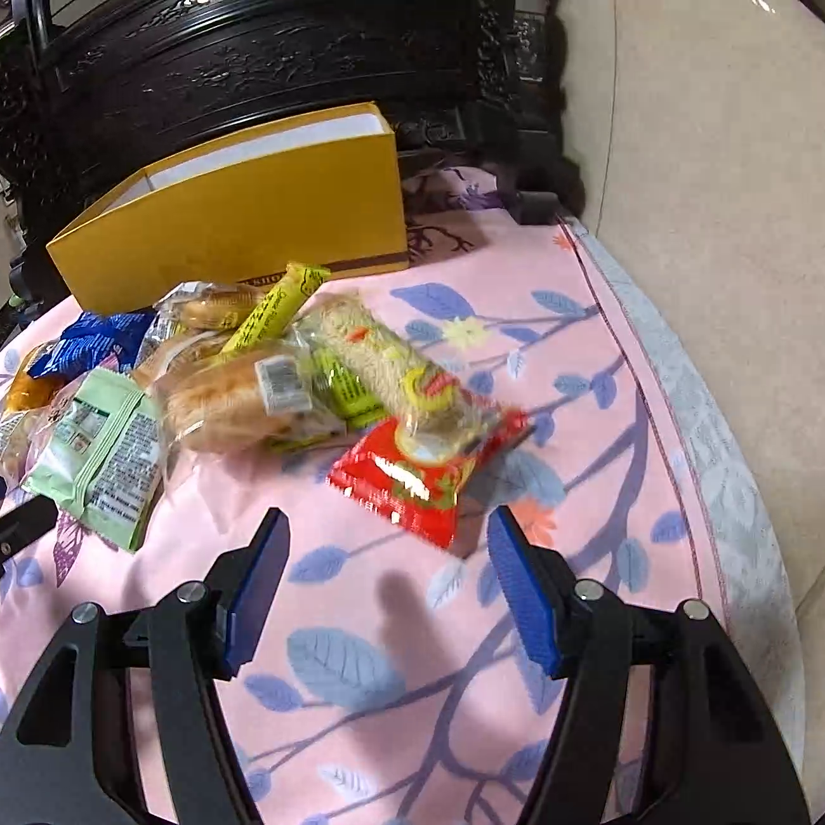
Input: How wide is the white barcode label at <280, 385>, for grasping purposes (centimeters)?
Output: 1.9 centimeters
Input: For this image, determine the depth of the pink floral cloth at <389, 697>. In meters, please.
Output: 0.125 meters
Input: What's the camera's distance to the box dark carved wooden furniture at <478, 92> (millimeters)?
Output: 369 millimeters
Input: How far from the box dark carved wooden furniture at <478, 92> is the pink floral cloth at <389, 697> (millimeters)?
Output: 594 millimeters
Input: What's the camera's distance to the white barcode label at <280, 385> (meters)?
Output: 0.169 meters
